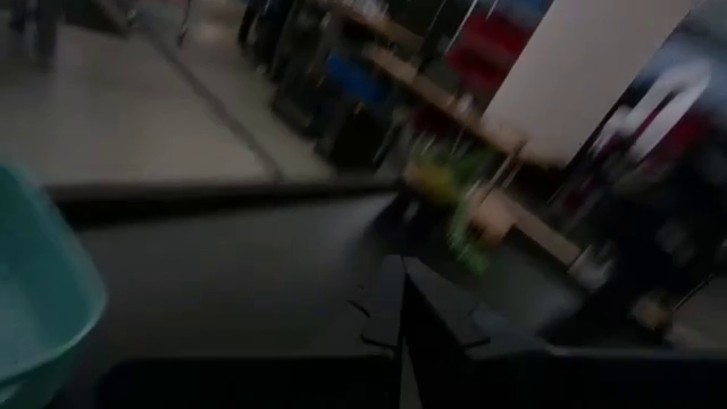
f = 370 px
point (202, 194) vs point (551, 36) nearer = Point (202, 194)
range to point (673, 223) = 56.9 centimeters
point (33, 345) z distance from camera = 19.2 centimeters
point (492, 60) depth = 339.2 centimeters
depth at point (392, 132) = 254.2 centimeters
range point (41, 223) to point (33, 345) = 6.5 centimeters
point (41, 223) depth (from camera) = 19.8 centimeters
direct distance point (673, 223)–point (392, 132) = 206.8 centimeters
